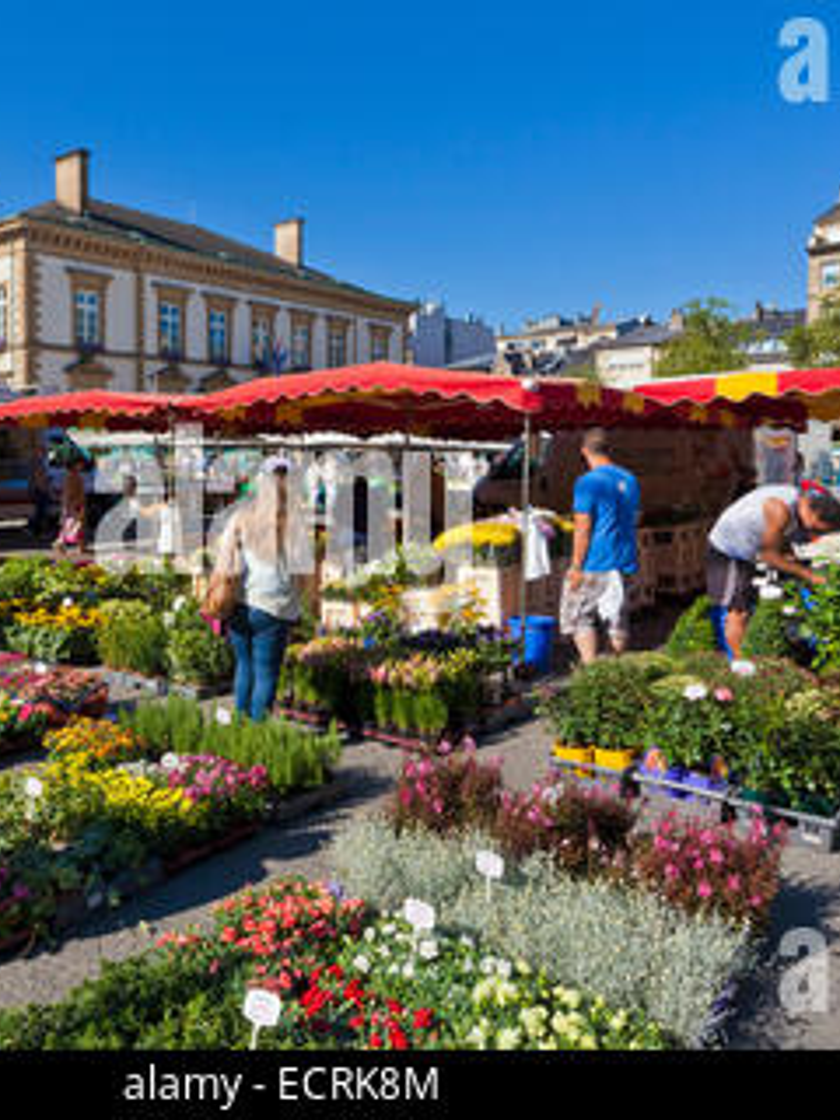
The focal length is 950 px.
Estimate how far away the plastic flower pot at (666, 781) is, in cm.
484.0
